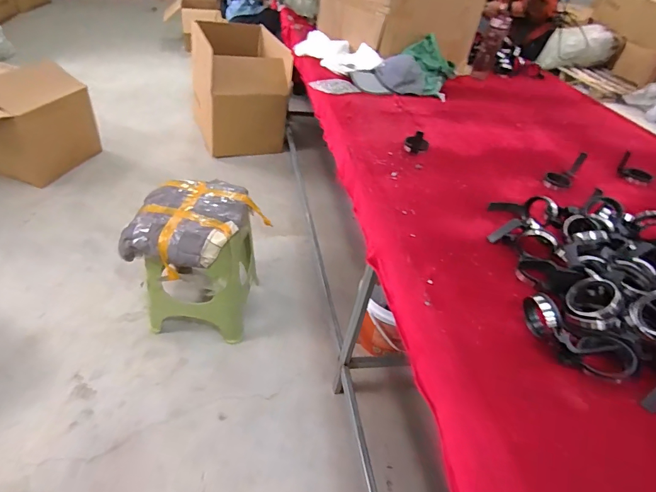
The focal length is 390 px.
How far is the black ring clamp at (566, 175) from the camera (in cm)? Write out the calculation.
Edge pixels: (543, 181), (587, 154)
True size ≈ 12.6 cm
Size in pixels = √((587 - 543)² + (181 - 154)²) = 52 px
Distance = focal length · true size / size in pixels = 390 · 12.6 / 52 = 94.5 cm
